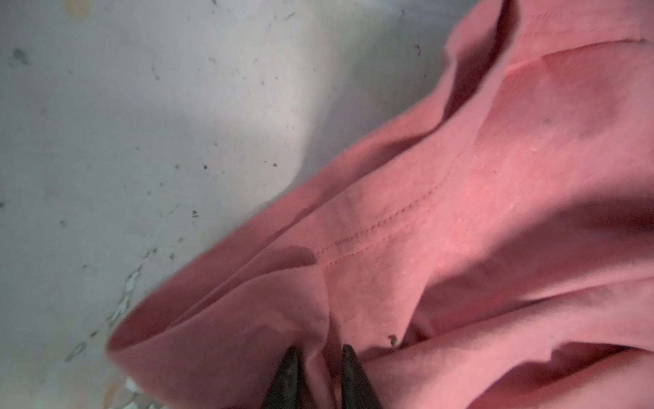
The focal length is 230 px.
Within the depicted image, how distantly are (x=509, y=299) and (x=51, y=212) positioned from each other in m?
0.176

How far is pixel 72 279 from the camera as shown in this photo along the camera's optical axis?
0.078m

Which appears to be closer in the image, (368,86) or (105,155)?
(105,155)

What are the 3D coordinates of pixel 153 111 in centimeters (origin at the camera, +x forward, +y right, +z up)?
(8.1, -5.9, 3.6)

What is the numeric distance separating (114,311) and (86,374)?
0.074 ft

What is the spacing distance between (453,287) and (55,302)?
5.93 inches

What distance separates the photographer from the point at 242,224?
9.1 centimetres

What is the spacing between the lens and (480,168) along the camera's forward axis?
0.097 metres

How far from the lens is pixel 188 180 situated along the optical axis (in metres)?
0.086

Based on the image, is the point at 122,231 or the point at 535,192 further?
the point at 535,192

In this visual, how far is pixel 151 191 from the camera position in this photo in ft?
0.270

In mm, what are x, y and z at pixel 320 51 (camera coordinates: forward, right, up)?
(95, 0, 65)

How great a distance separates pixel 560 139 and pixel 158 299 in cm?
17.4

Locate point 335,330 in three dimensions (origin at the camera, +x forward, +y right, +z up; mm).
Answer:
(90, 6, -41)

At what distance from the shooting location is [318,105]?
0.096 meters

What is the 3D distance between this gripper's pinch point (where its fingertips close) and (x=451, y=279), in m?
0.065

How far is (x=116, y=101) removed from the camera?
78mm

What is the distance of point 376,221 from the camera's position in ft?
0.288

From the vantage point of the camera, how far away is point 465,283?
0.332 feet

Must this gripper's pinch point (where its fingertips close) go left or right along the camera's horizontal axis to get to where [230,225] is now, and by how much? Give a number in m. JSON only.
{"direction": "left", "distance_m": 0.035}

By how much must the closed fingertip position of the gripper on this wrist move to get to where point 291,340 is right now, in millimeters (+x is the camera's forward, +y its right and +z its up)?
(-9, -10, 9)

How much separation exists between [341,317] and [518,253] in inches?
3.35

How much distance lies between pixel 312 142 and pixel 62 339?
111 mm
